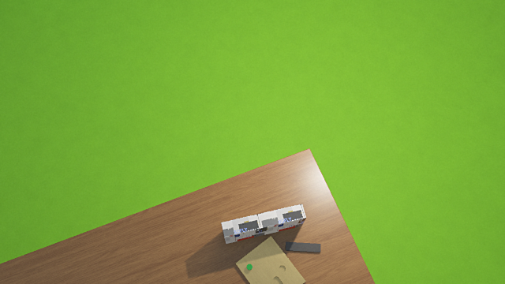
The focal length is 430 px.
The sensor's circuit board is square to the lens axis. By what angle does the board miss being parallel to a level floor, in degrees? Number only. 23
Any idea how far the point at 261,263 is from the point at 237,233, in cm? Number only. 12.1
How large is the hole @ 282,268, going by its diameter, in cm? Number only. 1.7
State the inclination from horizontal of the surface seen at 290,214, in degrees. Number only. 0
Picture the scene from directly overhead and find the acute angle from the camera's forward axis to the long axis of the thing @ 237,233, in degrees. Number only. 76
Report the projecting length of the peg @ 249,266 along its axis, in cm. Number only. 1.0
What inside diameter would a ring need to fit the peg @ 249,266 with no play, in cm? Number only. 1.5
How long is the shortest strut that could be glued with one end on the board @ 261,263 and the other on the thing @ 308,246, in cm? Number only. 0.7
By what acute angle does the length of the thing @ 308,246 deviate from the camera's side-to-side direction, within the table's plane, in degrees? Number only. 3
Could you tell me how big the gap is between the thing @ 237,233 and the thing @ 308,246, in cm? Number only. 3.1
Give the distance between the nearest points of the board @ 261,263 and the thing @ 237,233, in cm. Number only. 0.8
